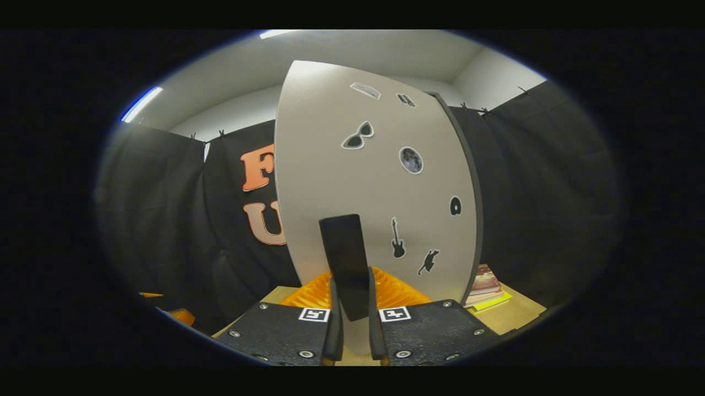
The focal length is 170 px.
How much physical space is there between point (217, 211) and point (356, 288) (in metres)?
0.992

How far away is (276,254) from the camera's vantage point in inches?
35.79

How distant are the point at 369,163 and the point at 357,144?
0.97 inches

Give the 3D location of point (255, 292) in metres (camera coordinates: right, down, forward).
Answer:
(-0.667, 0.634, 0.838)

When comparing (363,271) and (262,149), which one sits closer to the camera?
(363,271)

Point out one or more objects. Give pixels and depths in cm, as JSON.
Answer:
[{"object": "cabinet door", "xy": [380, 181], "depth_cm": 16.6}]

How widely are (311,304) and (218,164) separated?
1.062 metres

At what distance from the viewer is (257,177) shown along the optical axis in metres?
0.828

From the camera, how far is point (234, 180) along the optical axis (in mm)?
766

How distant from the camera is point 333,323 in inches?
2.58

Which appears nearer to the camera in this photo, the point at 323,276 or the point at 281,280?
the point at 323,276

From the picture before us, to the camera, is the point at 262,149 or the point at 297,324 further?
the point at 262,149

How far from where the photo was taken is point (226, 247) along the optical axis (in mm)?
739

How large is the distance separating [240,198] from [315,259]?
0.908 meters

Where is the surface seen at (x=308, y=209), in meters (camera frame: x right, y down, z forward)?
(-0.036, -0.002, 0.135)

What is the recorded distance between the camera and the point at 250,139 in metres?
0.776

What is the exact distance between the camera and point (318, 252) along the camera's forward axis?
137mm

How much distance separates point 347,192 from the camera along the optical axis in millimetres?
150
